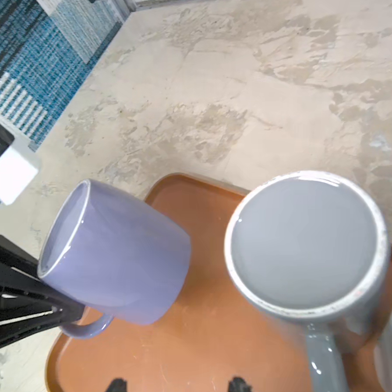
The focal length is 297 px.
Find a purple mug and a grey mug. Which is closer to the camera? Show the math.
Purple mug: pixel (120, 261), depth ≈ 19.9 cm
Grey mug: pixel (304, 244), depth ≈ 14.6 cm
Compare the depths: 14.6 < 19.9
Answer: grey mug
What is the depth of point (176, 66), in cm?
47.9
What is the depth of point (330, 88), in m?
0.318
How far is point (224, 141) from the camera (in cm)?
35.9
